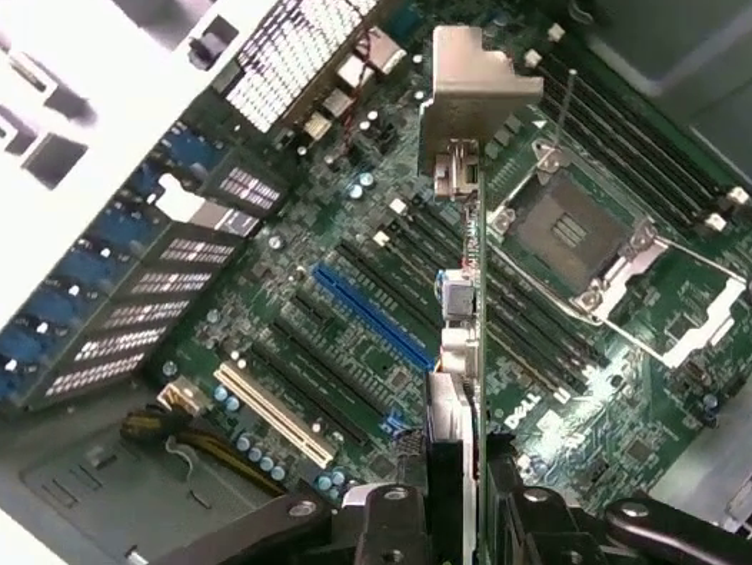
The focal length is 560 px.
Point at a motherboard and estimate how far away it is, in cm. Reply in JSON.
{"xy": [310, 344], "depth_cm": 33.6}
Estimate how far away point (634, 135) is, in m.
0.335
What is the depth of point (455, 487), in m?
0.135
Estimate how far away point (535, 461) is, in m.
0.340
